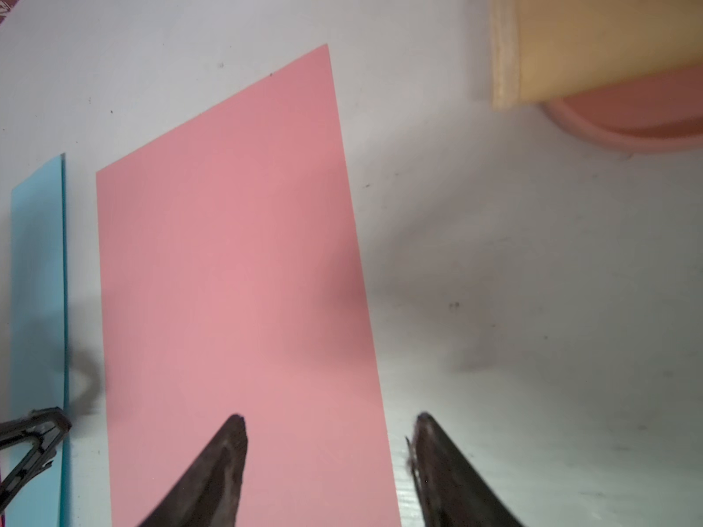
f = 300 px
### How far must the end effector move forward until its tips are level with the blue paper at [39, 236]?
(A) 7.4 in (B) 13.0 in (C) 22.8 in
A

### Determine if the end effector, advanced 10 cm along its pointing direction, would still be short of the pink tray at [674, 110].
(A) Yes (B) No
B

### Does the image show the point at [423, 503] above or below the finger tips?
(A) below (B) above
A

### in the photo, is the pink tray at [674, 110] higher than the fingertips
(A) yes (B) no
A

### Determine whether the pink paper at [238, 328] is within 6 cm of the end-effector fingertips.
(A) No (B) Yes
A

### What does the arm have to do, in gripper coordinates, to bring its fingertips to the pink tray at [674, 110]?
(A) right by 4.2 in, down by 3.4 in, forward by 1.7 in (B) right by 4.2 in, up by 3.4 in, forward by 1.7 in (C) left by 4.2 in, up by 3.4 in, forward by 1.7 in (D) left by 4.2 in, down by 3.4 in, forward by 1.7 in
B

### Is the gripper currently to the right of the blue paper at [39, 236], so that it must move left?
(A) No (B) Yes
B

